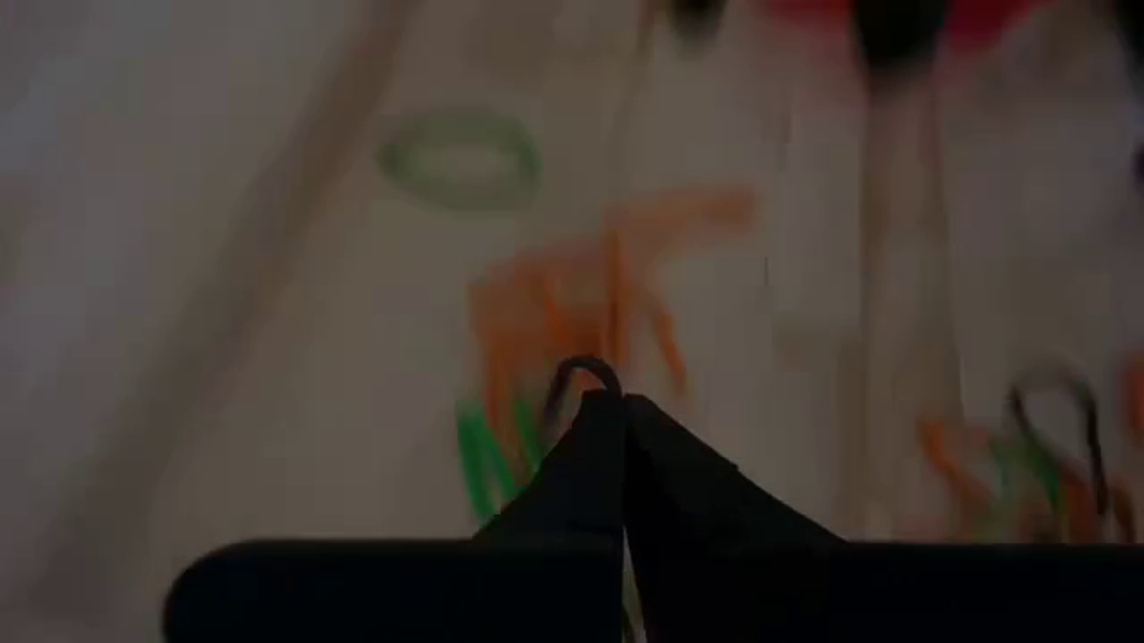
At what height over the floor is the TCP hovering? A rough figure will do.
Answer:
About 11 cm
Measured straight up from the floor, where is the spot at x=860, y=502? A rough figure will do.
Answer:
About 0 cm
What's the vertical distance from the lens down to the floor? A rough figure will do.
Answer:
About 22 cm
